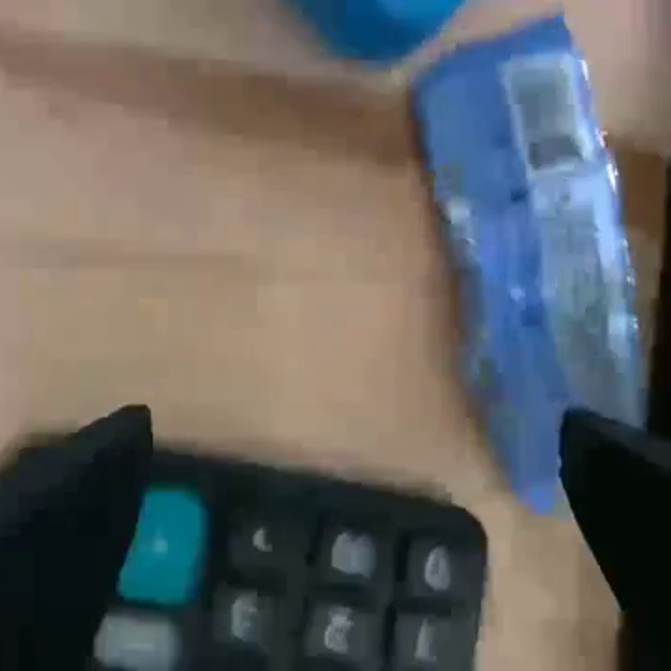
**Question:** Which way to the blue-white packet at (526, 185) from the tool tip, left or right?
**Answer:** right

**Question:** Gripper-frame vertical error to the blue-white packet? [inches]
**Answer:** up by 1.5

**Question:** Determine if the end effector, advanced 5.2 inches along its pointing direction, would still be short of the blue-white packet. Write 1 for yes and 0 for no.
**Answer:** 0

